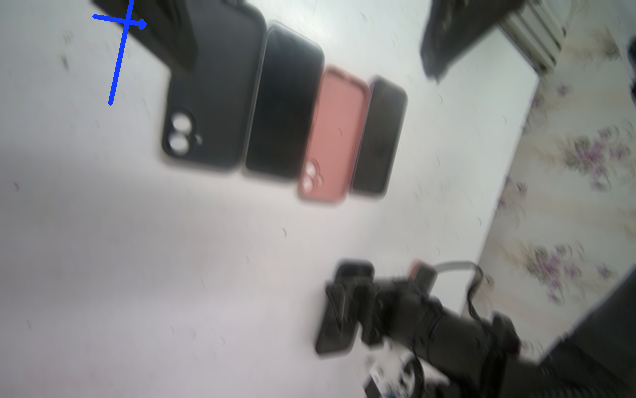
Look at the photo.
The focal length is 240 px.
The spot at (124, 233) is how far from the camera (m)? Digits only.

0.221

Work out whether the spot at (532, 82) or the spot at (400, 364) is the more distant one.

spot at (532, 82)

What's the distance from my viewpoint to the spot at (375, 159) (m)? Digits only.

0.348

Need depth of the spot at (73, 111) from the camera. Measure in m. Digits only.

0.186

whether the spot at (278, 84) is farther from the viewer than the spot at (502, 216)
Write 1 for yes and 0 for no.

0

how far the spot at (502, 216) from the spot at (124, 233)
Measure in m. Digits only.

0.767

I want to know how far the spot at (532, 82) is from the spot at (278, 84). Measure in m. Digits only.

0.601

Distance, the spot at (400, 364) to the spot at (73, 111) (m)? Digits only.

0.389

